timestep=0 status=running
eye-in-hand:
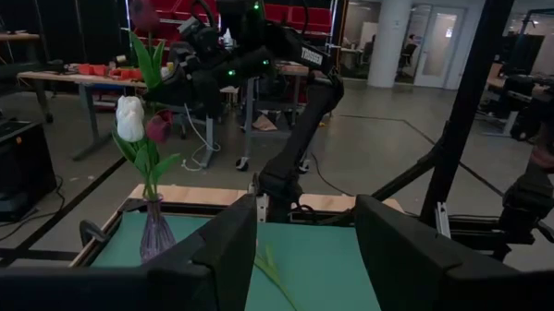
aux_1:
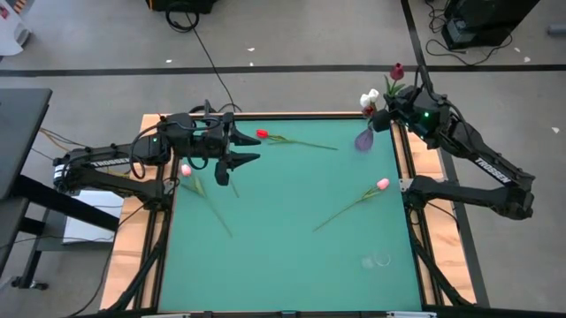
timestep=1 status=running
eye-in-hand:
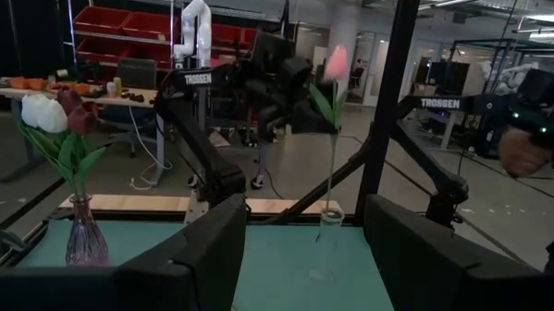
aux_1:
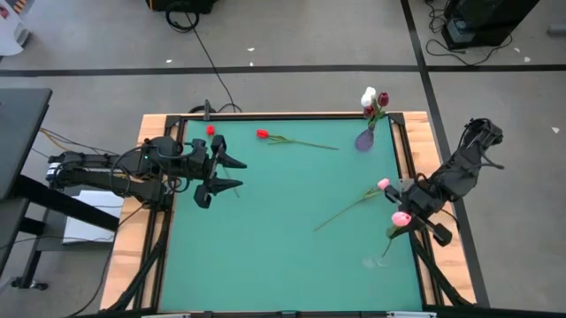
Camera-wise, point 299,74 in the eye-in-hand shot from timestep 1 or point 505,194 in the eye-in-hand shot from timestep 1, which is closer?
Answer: point 299,74 in the eye-in-hand shot from timestep 1
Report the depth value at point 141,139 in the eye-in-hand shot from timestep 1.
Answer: approx. 3.37m
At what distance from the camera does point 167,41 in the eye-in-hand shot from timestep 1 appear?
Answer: approx. 3.69m
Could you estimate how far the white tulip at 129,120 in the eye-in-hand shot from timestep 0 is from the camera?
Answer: approx. 0.42m
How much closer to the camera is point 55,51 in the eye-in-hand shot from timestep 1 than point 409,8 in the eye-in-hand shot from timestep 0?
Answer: 1.12m
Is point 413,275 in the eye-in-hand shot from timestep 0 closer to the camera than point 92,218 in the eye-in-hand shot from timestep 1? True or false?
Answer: true
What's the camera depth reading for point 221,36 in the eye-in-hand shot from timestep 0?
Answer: approx. 0.45m
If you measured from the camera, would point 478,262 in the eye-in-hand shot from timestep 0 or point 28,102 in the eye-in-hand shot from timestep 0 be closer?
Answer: point 478,262 in the eye-in-hand shot from timestep 0
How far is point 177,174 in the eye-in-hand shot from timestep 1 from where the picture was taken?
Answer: approx. 3.14m
